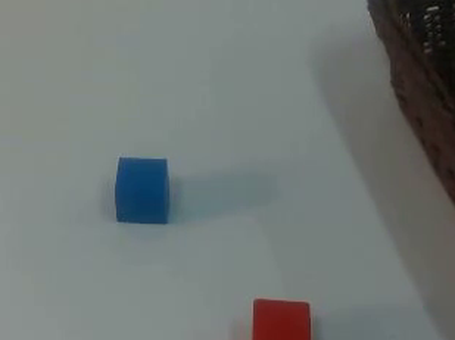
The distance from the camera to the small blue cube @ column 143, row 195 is 52 centimetres.
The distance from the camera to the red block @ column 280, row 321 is 46 centimetres.
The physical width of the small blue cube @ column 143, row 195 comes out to 3 centimetres.
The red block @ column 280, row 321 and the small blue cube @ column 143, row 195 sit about 12 centimetres from each other.
